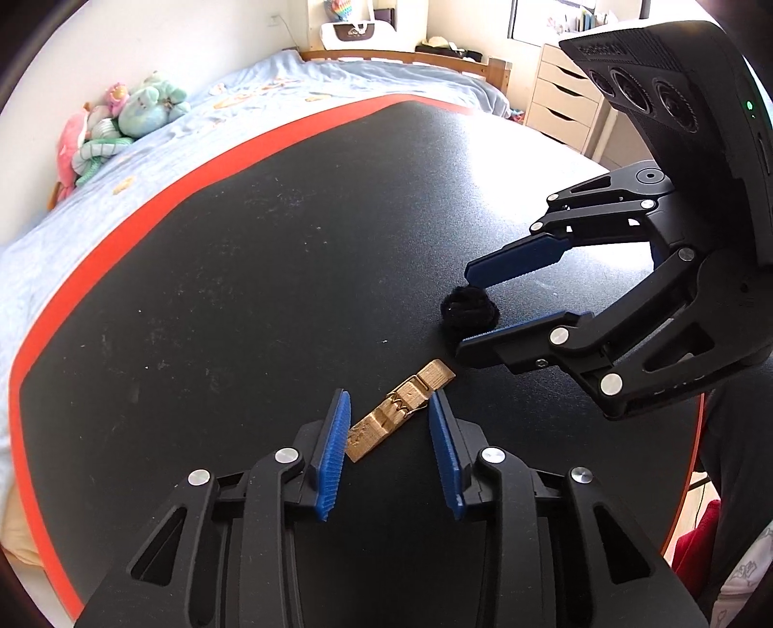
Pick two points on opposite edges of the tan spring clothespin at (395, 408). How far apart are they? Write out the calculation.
True span: about 1.3 cm
Endpoints: (386, 397), (405, 420)
Span in the image = sqrt((405 - 386)^2 + (420 - 397)^2) = 30 px
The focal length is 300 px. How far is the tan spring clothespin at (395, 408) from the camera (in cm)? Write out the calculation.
Depth = focal length * true span / span in the image = 300 * 1.3 / 30 = 13.0 cm
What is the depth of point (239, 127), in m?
0.486
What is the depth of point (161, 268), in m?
0.171
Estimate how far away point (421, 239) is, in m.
0.184
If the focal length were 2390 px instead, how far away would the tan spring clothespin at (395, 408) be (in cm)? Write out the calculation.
Depth = focal length * true span / span in the image = 2390 * 1.3 / 30 = 103.6 cm
